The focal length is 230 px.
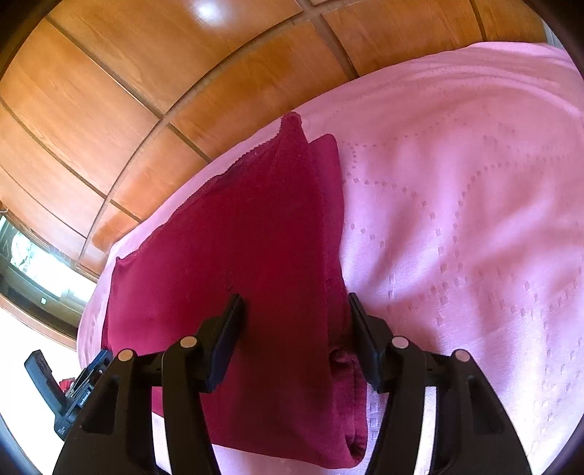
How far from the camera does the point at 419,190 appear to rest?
0.121 m

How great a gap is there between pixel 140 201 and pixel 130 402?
0.723m

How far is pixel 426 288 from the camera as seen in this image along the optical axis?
0.312 feet

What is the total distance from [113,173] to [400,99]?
28.23 inches

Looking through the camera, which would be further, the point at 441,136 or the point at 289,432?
the point at 441,136

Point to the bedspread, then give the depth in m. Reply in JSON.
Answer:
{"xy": [456, 237], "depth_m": 0.096}

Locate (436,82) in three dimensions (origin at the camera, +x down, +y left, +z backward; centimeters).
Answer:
(-18.4, -16.6, -16.8)

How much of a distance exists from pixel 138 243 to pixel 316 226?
55.6 centimetres

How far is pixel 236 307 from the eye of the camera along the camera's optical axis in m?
0.110

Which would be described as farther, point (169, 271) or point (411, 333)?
point (169, 271)

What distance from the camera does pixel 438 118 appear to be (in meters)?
0.138

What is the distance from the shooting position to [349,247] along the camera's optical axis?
0.131 meters

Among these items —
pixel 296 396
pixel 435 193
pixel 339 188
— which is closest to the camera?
pixel 296 396

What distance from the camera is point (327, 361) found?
0.087 m

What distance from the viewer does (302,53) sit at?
0.317m

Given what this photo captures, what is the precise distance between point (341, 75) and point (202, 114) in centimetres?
30.7

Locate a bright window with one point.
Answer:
[39, 270]

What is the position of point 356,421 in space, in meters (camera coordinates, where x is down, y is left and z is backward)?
(0.087, -0.031, -0.081)

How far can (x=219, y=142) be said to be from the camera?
1.563 ft
